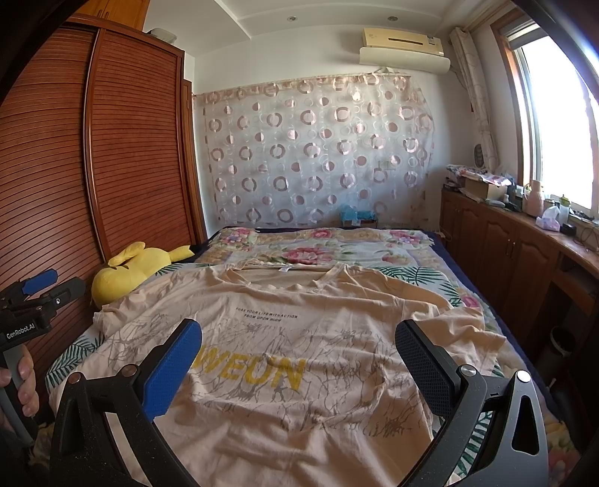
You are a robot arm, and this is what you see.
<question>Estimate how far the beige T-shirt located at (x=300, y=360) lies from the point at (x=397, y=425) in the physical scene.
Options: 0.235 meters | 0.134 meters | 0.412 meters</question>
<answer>0.134 meters</answer>
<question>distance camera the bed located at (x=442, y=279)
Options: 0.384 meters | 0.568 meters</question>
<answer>0.384 meters</answer>
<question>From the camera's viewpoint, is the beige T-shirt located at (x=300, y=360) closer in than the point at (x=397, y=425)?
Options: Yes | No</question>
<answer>No</answer>
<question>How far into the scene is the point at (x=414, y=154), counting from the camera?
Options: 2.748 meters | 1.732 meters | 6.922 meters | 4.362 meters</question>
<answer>1.732 meters</answer>
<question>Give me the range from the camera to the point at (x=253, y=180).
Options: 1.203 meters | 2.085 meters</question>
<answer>2.085 meters</answer>
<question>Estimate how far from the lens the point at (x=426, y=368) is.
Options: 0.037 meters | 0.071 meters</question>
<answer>0.071 meters</answer>
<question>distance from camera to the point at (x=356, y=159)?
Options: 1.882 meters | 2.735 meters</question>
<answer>1.882 meters</answer>
